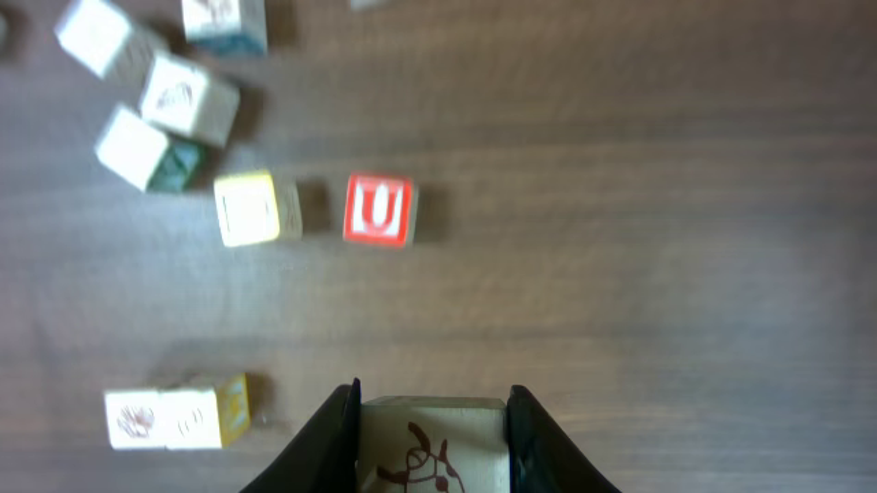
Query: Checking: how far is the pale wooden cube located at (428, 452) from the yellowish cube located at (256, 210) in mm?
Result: About 164 millimetres
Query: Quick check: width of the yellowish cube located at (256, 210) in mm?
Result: About 39 millimetres
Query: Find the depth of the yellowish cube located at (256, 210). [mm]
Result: About 212 millimetres
